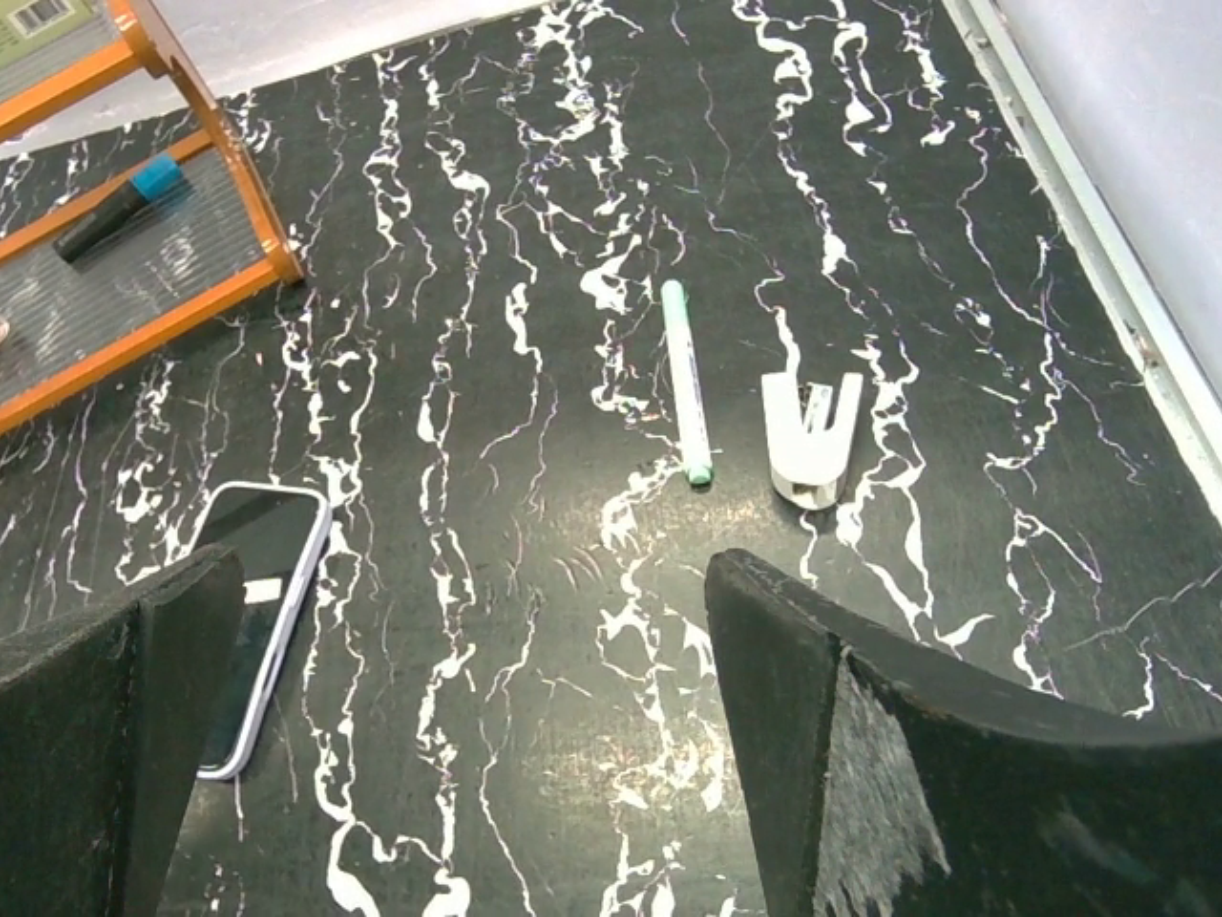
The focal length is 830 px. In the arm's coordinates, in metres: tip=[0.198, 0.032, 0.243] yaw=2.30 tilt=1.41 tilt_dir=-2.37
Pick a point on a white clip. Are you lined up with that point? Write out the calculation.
White clip: pixel (806, 438)
Spot straight below the gripper: (645, 782)
Gap right in the image ≈ 0.089 m
Gap up in the image ≈ 0.137 m
Image right, in the arm's axes = (cos(yaw), sin(yaw)) = (cos(2.30), sin(2.30)) = (-0.666, 0.746)
Image up, in the arm's axes = (-sin(yaw), cos(yaw)) = (-0.746, -0.666)
Move = gap right * image right + gap up * image up = 0.089 * (-0.666, 0.746) + 0.137 * (-0.746, -0.666) = (-0.161, -0.025) m
New position = tip + move = (0.198, 0.032) + (-0.161, -0.025) = (0.037, 0.007) m
Distance to move = sqrt((-0.161)^2 + (-0.025)^2) = 0.163 m
Lined up (within 0.02 m)? 0.163 >= 0.02, so no
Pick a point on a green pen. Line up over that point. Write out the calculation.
Green pen: pixel (676, 325)
Spot straight below the gripper: (645, 782)
Gap right in the image ≈ 0.040 m
Gap up in the image ≈ 0.229 m
Image right, in the arm's axes = (cos(yaw), sin(yaw)) = (cos(2.30), sin(2.30)) = (-0.666, 0.746)
Image up, in the arm's axes = (-sin(yaw), cos(yaw)) = (-0.746, -0.666)
Move = gap right * image right + gap up * image up = 0.040 * (-0.666, 0.746) + 0.229 * (-0.746, -0.666) = (-0.197, -0.123) m
New position = tip + move = (0.198, 0.032) + (-0.197, -0.123) = (0.001, -0.091) m
Distance to move = sqrt((-0.197)^2 + (-0.123)^2) = 0.232 m
Lined up to begin with (within 0.02 m)? 0.232 >= 0.02, so no
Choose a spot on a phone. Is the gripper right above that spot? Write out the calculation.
Phone: pixel (266, 520)
Spot straight below the gripper: (645, 782)
Gap right in the image ≈ -0.188 m
Gap up in the image ≈ 0.141 m
Image right, in the arm's axes = (cos(yaw), sin(yaw)) = (cos(2.30), sin(2.30)) = (-0.666, 0.746)
Image up, in the arm's axes = (-sin(yaw), cos(yaw)) = (-0.746, -0.666)
Move = gap right * image right + gap up * image up = -0.188 * (-0.666, 0.746) + 0.141 * (-0.746, -0.666) = (0.020, -0.234) m
New position = tip + move = (0.198, 0.032) + (0.020, -0.234) = (0.218, -0.202) m
Distance to move = sqrt(0.020^2 + (-0.234)^2) = 0.235 m
Lined up (within 0.02 m)? 0.235 >= 0.02, so no
